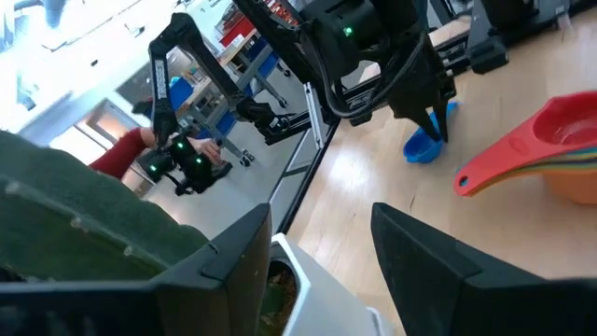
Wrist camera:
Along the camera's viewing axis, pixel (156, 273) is 0.186 metres out.
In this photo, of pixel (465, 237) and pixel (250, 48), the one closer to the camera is pixel (465, 237).
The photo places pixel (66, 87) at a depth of 3.544 metres.
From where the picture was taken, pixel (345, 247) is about 0.405 metres away.
